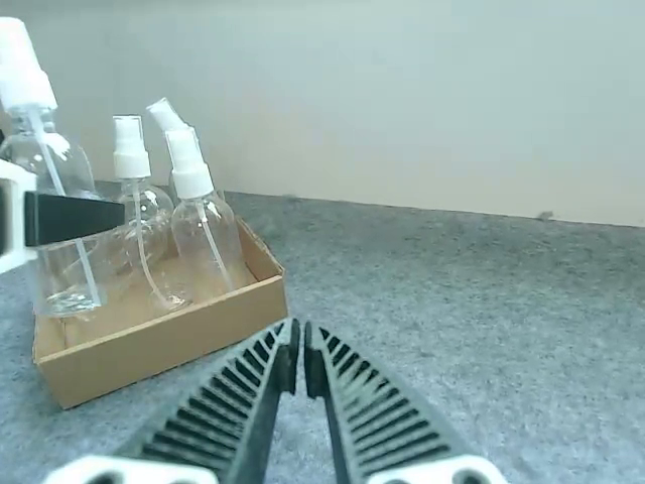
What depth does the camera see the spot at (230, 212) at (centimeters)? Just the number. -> 30.6
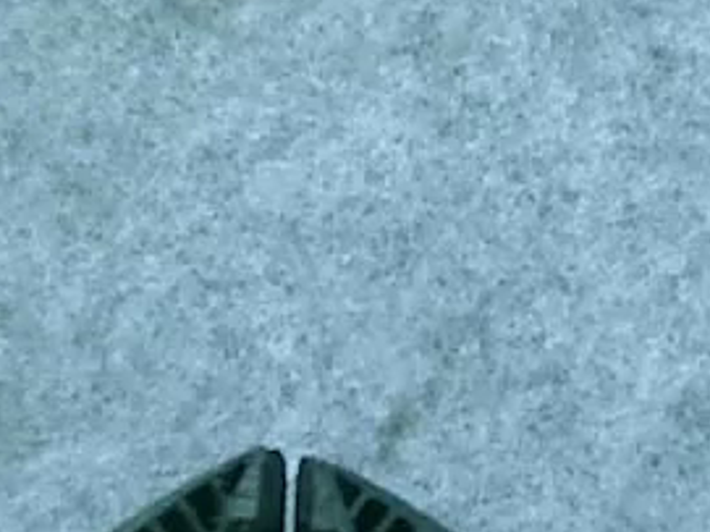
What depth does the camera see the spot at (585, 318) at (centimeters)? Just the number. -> 16.6
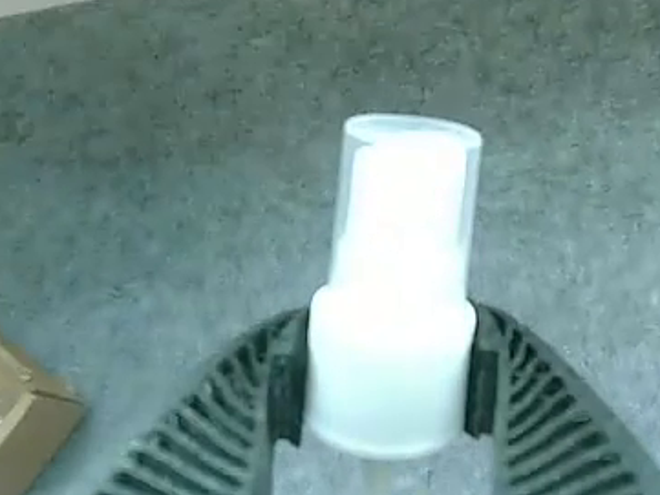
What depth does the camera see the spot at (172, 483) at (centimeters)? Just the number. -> 9.2
